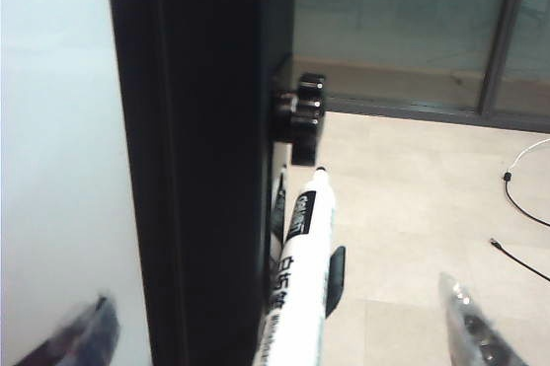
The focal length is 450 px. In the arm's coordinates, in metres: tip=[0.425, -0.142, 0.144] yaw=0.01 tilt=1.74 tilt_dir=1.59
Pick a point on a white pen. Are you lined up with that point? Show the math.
White pen: pixel (304, 258)
Where the gripper would land if lowered straight down: (277, 342)
Gap right in the image: about 0.004 m
Gap up in the image: about 0.028 m
Image right, in the arm's axes = (cos(yaw), sin(yaw)) = (cos(0.01), sin(0.01)) = (1.000, 0.010)
Image up, in the arm's axes = (-sin(yaw), cos(yaw)) = (-0.010, 1.000)
Move = gap right * image right + gap up * image up = 0.004 * (1.000, 0.010) + 0.028 * (-0.010, 1.000) = (0.004, 0.028) m
New position = tip + move = (0.425, -0.142) + (0.004, 0.028) = (0.429, -0.114) m
Length of the move = sqrt(0.004^2 + 0.028^2) = 0.028 m
Lined up (within 0.02 m)? 0.028 >= 0.02, so no
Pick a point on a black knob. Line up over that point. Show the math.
Black knob: pixel (301, 104)
Where the gripper would land if lowered straight down: (277, 342)
Gap right in the image: about 0.001 m
Gap up in the image: about 0.019 m
Image right, in the arm's axes = (cos(yaw), sin(yaw)) = (cos(0.01), sin(0.01)) = (1.000, 0.010)
Image up, in the arm's axes = (-sin(yaw), cos(yaw)) = (-0.010, 1.000)
Move = gap right * image right + gap up * image up = 0.001 * (1.000, 0.010) + 0.019 * (-0.010, 1.000) = (0.001, 0.019) m
New position = tip + move = (0.425, -0.142) + (0.001, 0.019) = (0.426, -0.123) m
Length of the move = sqrt(0.001^2 + 0.019^2) = 0.019 m
Already lined up (within 0.02 m)? 0.019 < 0.02, so yes
